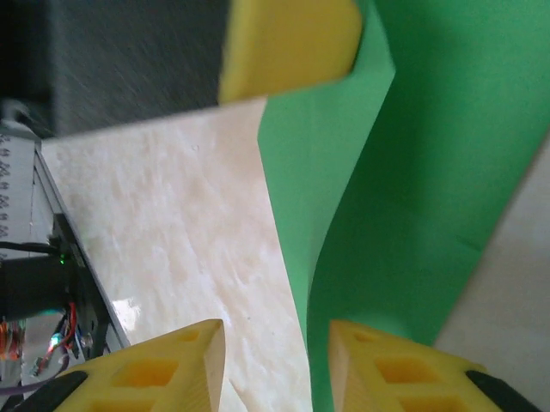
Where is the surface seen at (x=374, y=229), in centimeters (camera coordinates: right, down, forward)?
(3.1, 0.6, 10.5)

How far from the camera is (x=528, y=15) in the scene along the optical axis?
7.6 cm

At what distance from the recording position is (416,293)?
0.096 metres

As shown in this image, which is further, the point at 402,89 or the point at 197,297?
the point at 197,297

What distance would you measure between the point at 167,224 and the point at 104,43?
0.531 ft

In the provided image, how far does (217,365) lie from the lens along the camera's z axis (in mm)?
85

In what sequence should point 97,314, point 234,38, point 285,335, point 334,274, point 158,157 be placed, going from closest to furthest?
point 234,38 → point 334,274 → point 285,335 → point 158,157 → point 97,314

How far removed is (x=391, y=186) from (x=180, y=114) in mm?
64

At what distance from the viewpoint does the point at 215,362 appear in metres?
0.083

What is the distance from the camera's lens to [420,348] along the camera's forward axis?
0.239 ft

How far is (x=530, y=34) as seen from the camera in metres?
0.076

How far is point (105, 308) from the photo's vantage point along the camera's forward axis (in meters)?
0.309

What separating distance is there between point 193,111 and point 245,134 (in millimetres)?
89

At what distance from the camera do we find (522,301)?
79 millimetres

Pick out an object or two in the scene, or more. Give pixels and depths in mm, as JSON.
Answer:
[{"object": "raised paper", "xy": [430, 172], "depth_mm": 93}]

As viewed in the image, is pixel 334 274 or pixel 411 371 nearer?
pixel 411 371

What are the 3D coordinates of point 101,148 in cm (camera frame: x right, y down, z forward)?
(-15.7, -5.6, 30.4)

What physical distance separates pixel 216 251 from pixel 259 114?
0.072m
